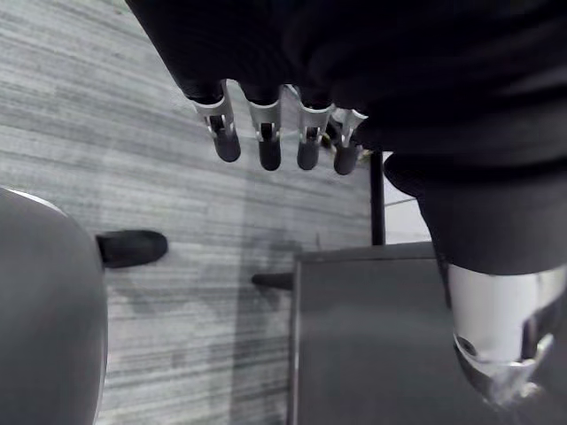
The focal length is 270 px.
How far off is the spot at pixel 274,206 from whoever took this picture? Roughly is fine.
71 cm
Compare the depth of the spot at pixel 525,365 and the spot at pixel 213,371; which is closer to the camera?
the spot at pixel 525,365
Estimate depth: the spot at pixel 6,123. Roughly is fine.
46 cm
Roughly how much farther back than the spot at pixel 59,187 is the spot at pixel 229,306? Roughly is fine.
12 cm
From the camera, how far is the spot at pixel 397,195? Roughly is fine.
83 cm
